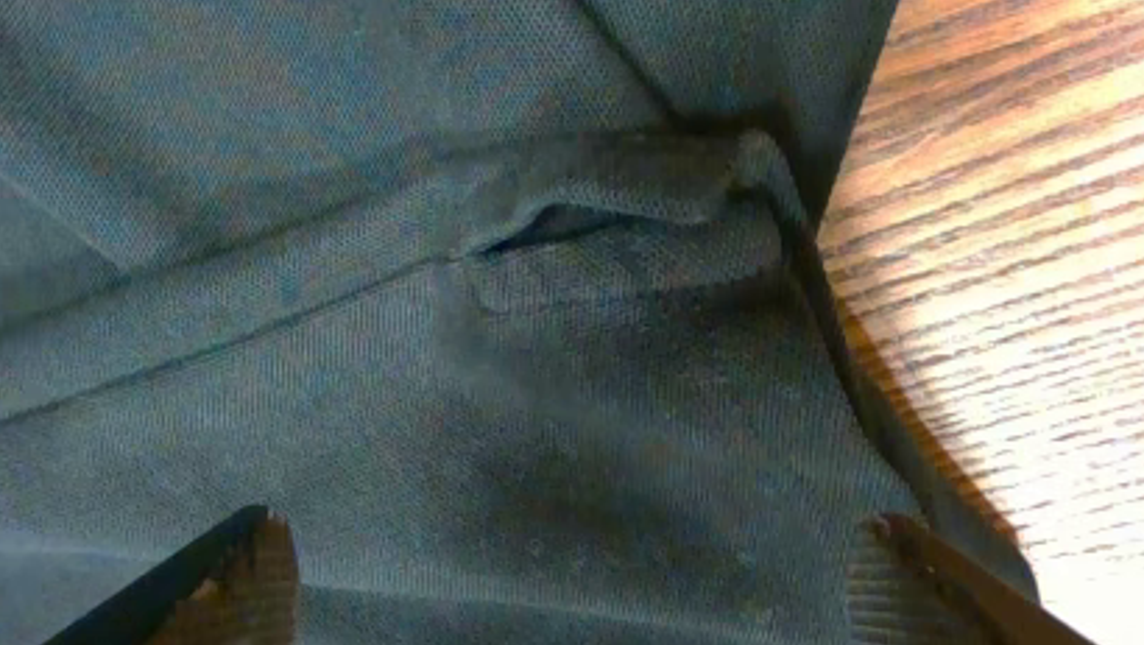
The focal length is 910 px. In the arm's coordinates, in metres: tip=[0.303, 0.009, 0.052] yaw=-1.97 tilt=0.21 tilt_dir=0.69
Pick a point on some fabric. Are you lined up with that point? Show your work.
Fabric: at (277, 65)
Where the gripper would land: (633, 333)
Error right in the picture: about -0.061 m
Error up in the picture: about 0.040 m
Picture right, in the arm's axes = (cos(yaw), sin(yaw)) = (cos(-1.97), sin(-1.97)) = (-0.389, -0.921)
Picture up, in the arm's axes = (-sin(yaw), cos(yaw)) = (0.921, -0.389)
Move = error right * picture right + error up * picture up = -0.061 * (-0.389, -0.921) + 0.040 * (0.921, -0.389) = (0.061, 0.041) m
New position = tip + move = (0.303, 0.009) + (0.061, 0.041) = (0.364, 0.050) m
Length of the move = sqrt(0.061^2 + 0.041^2) = 0.073 m
Lined up (within 0.02 m)? 0.073 >= 0.02, so no
